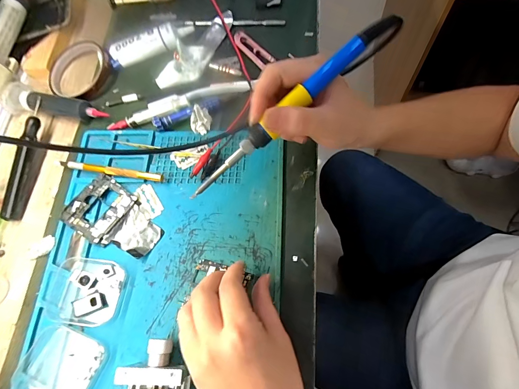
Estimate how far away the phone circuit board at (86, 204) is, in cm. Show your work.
Edges: (118, 183), (79, 234)
True span across the line of sight ≈ 7.1 cm
Span in pixels = √((118 - 79)² + (234 - 183)²) = 64 px
Focal length ≈ 290 px
Distance from the camera = focal length × true span / span in pixels = 290 × 7.1 / 64 = 32.2 cm
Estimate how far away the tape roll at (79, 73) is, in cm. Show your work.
Edges: (50, 70), (109, 70)
True span across the line of sight ≈ 7.8 cm
Span in pixels = 109 - 50 = 59 px
Distance from the camera = focal length × true span / span in pixels = 290 × 7.8 / 59 = 38.3 cm
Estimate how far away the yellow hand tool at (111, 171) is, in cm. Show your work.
Edges: (59, 164), (163, 178)
True span across the line of sight ≈ 12.1 cm
Span in pixels = √((163 - 59)² + (178 - 164)²) = 105 px
Distance from the camera = focal length × true span / span in pixels = 290 × 12.1 / 105 = 33.4 cm
